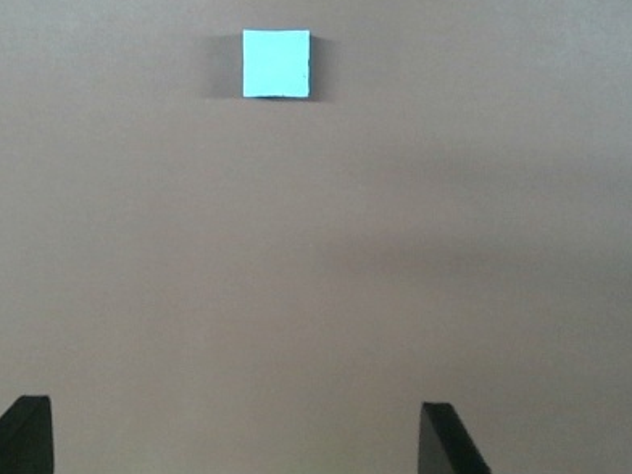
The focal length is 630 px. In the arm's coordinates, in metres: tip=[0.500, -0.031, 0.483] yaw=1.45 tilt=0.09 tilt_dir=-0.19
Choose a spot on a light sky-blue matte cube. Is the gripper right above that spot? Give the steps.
Light sky-blue matte cube: at (276, 57)
Going straight down, the gripper lands at: (268, 180)
Gap right in the picture ≈ 0.011 m
Gap up in the picture ≈ 0.119 m
Picture right, in the arm's axes = (cos(yaw), sin(yaw)) = (cos(1.45), sin(1.45)) = (0.121, 0.993)
Picture up, in the arm's axes = (-sin(yaw), cos(yaw)) = (-0.993, 0.121)
Move = gap right × picture right + gap up × picture up = 0.011 × (0.121, 0.993) + 0.119 × (-0.993, 0.121) = (-0.117, 0.025) m
Target = tip + move = (0.500, -0.031) + (-0.117, 0.025) = (0.383, -0.006) m
Distance to move = √((-0.117)² + 0.025²) = 0.120 m
Lined up (within 0.02 m)? 0.120 ≥ 0.02, so no
